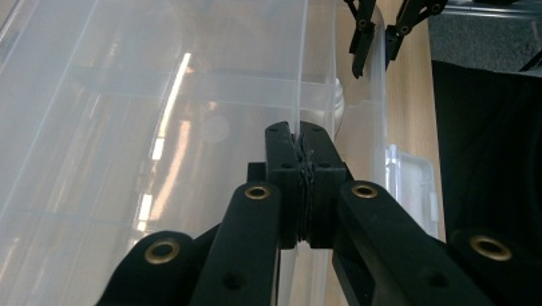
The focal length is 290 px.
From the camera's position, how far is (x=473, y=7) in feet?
3.573

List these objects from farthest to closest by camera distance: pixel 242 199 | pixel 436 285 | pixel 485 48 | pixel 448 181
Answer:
pixel 485 48
pixel 448 181
pixel 242 199
pixel 436 285

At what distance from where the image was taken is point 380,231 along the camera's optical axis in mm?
62

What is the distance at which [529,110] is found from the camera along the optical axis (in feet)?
1.005

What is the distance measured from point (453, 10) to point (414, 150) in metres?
1.126

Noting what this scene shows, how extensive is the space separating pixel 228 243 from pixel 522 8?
146.4 centimetres

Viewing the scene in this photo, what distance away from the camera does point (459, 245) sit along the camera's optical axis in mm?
60

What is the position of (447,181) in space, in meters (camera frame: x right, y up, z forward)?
(0.203, -0.032, 0.333)

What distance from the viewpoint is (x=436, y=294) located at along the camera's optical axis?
0.156ft

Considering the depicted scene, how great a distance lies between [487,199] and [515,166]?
4.1 cm

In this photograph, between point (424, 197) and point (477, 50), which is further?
point (477, 50)

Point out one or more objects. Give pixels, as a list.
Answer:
- clear divided inner tray (109, 124)

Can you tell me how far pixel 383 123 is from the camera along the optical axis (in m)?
0.187

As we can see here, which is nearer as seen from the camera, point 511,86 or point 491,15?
point 511,86

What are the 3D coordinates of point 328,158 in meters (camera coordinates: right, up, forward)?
(0.017, -0.002, 0.087)

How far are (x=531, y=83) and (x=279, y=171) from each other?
394 mm

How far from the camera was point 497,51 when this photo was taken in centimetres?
101.6

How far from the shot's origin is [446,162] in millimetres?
341
